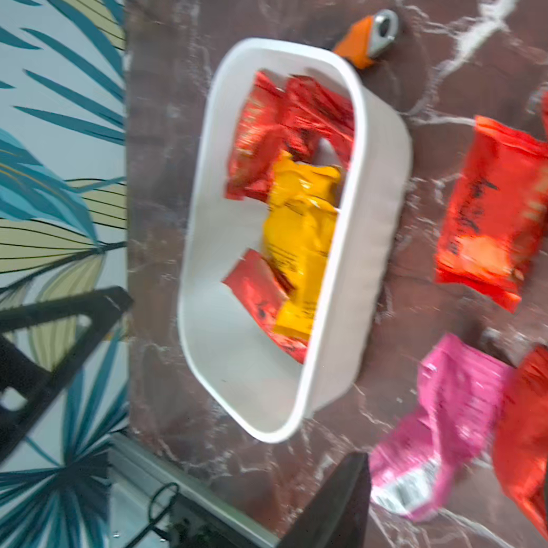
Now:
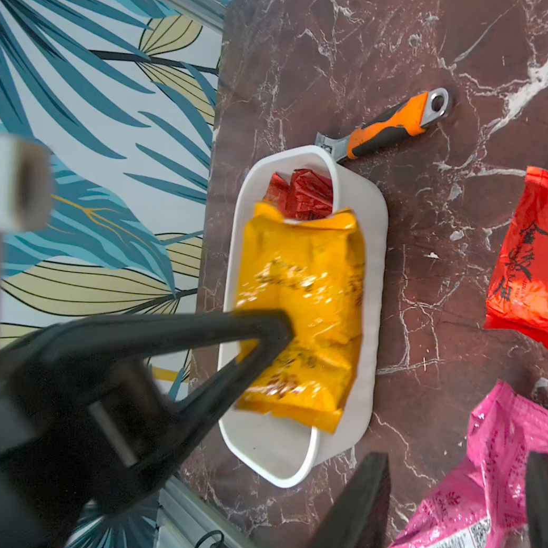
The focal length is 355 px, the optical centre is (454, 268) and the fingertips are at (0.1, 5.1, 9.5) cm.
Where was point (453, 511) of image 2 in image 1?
[404, 453]
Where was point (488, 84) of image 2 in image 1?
[438, 20]
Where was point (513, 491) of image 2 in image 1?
[460, 431]
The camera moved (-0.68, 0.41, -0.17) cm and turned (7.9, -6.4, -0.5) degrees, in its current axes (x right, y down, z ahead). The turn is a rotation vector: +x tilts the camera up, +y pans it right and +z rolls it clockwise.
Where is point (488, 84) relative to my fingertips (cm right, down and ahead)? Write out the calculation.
Match in image 1: (438, 20)
Lens distortion: small
Without the rotation = (438, 20) rotated by (-7.9, 6.4, 0.5) degrees = (479, 87)
Disparity in x = 479 − 488 = -9 px, too small to triangulate
Depth by eye ≈ 26.4 cm
Right of the camera ≈ 2.6 cm
Down from the camera ≈ -12.7 cm
From the fingertips = (right, down, depth) − fingertips = (2.6, -12.7, 26.4) − (0.1, 5.1, 9.5) = (2.5, -17.8, 16.9) cm
Between the fingers? no
